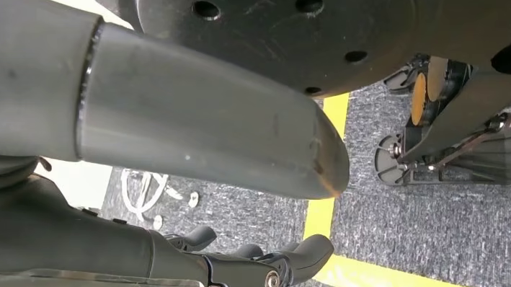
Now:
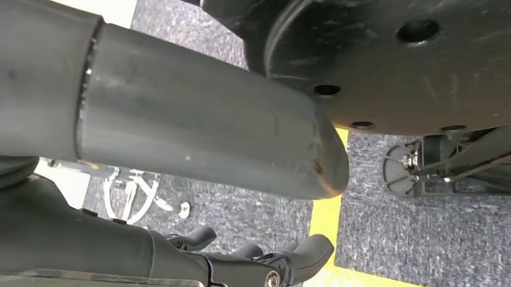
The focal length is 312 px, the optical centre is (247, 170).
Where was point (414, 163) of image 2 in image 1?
[400, 151]
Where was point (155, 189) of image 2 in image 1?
[165, 179]
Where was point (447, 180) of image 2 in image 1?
[431, 168]
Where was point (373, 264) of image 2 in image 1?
[363, 251]
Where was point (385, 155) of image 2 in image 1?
[378, 145]
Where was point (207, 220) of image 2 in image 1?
[213, 209]
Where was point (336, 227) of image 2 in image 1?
[331, 216]
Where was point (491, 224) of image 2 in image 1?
[477, 212]
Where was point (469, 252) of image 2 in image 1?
[454, 240]
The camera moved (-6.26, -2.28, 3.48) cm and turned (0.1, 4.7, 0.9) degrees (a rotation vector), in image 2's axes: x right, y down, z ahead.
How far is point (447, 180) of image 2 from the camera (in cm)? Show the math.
In image 1: (431, 168)
Lens distortion: small
Corrected for the turn = (431, 168) rotated by (-0.1, -4.7, -0.9) degrees = (398, 166)
Disparity in x = 398 - 447 = -49 px
Pixels from centre = 398 - 247 = 151 px
Depth = (focal length · move right - pixels from centre · move ahead) / disparity = (312 · (-6.26) - 151 · 3.48) / (-49) = (-1953.12 - 525.48) / (-49) = -2478.6 / (-49) = 50.6 cm
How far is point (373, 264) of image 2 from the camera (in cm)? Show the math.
In image 1: (363, 251)
Lens distortion: small
Corrected for the turn = (363, 251) rotated by (-0.1, -4.7, -0.9) degrees = (336, 248)
Disparity in x = 336 - 373 = -37 px
Pixels from centre = 336 - 247 = 89 px
Depth = (focal length · move right - pixels from centre · move ahead) / disparity = (312 · (-6.26) - 89 · 3.48) / (-37) = (-1953.12 - 309.72) / (-37) = -2262.84 / (-37) = 61.2 cm
